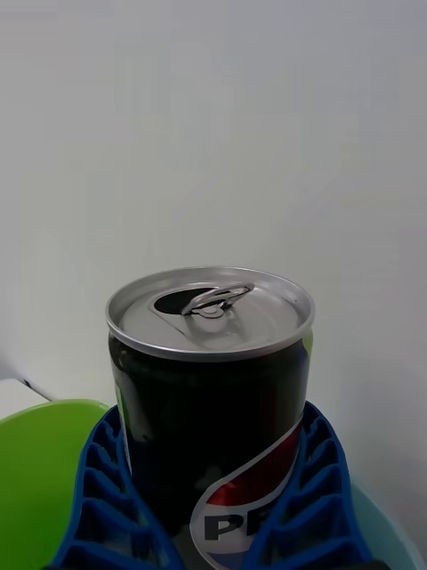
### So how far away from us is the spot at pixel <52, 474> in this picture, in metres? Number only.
0.333

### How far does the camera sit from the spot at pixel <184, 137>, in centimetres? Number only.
25.7

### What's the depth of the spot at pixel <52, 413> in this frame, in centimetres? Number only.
32.3

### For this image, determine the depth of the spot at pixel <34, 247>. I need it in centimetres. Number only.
45.2

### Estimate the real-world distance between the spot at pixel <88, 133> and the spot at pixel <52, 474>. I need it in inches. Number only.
12.7

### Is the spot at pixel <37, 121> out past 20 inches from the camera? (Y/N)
N

